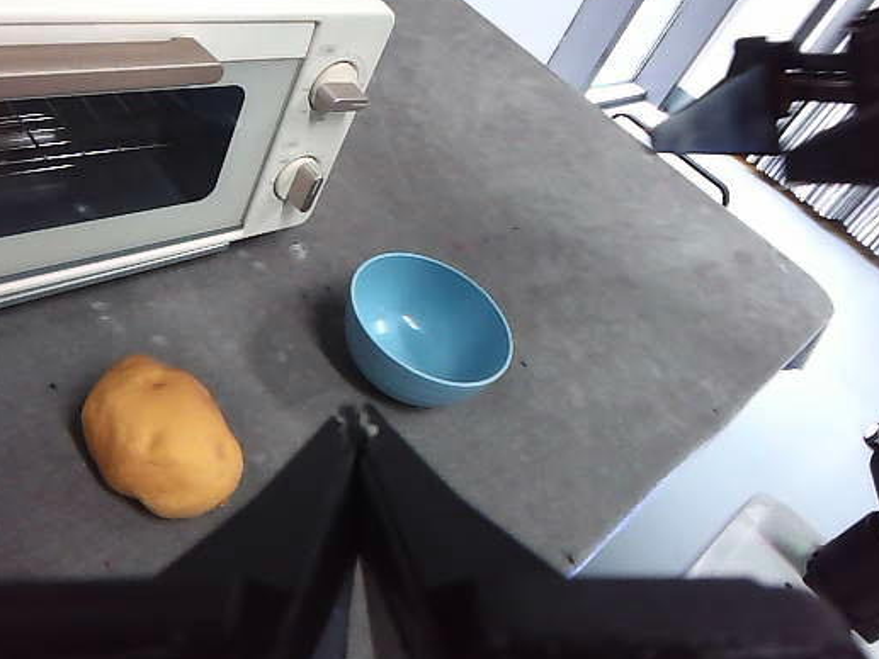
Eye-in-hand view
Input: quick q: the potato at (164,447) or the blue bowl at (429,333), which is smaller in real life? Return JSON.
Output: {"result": "potato"}
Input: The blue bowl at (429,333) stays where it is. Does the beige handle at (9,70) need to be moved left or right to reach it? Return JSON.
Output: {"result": "right"}
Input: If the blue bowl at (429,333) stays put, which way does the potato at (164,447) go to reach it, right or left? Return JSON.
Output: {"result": "right"}
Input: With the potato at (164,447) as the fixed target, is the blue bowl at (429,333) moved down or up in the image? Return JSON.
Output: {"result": "down"}
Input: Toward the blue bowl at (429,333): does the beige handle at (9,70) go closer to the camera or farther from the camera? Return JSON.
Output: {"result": "farther"}
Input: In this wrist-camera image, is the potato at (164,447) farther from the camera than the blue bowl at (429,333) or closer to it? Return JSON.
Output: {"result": "closer"}
